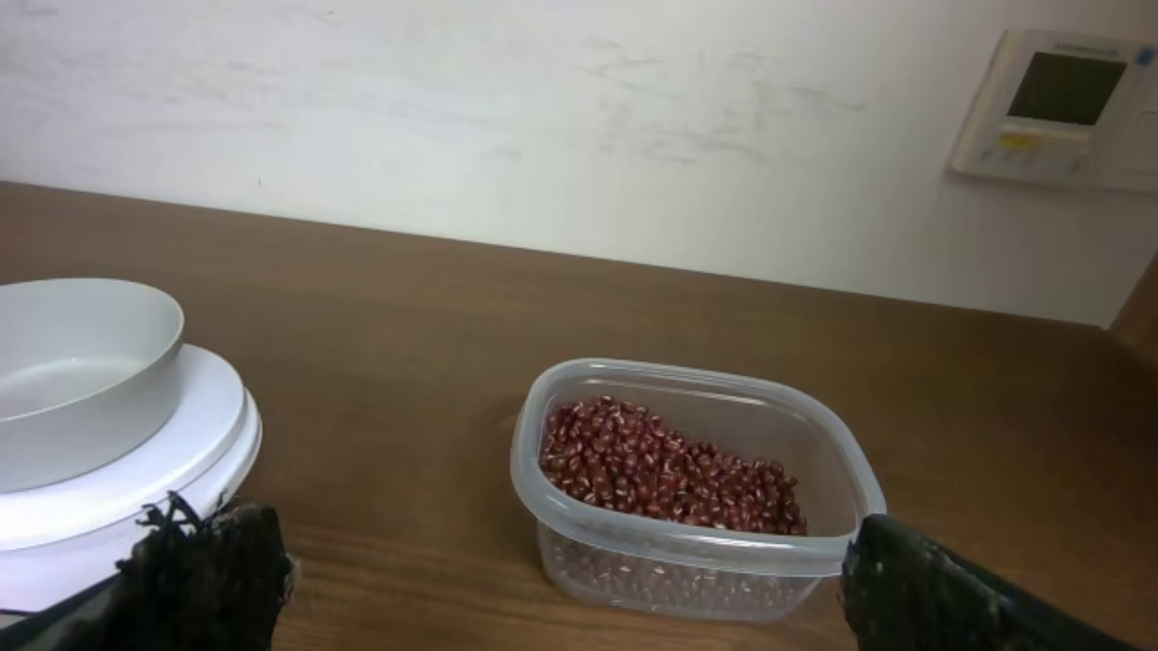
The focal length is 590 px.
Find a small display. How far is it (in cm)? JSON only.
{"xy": [1072, 82], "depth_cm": 51.4}
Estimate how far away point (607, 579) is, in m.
0.256
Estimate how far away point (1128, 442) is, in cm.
44.3
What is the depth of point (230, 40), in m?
0.540
